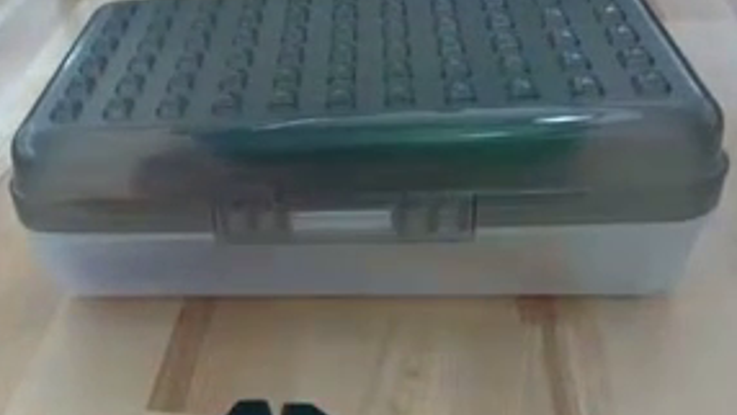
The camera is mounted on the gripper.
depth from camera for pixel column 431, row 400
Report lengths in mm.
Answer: 220 mm
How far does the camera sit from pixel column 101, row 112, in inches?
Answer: 9 in
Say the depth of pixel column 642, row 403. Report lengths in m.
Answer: 0.22 m
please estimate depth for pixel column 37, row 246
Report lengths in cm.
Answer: 24 cm
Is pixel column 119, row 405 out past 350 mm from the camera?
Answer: No
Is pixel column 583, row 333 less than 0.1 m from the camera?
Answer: No
